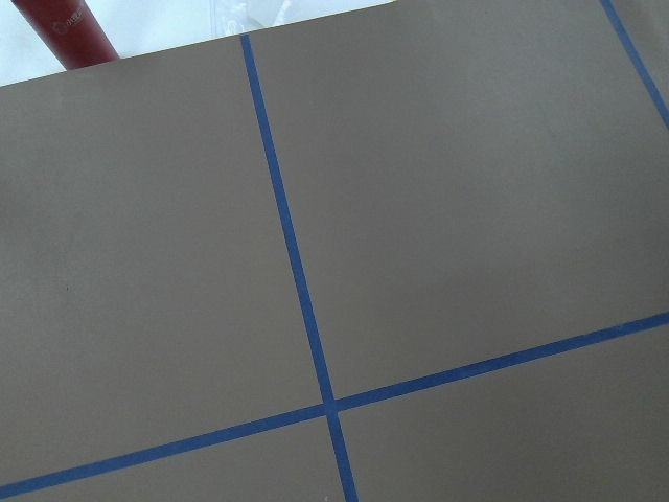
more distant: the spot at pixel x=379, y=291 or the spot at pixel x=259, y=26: The spot at pixel x=259, y=26.
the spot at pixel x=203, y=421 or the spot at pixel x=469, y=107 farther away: The spot at pixel x=469, y=107.
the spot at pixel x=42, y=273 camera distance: 44.9 cm.
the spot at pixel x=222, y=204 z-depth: 46.7 cm.
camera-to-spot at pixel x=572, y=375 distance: 41.6 cm.
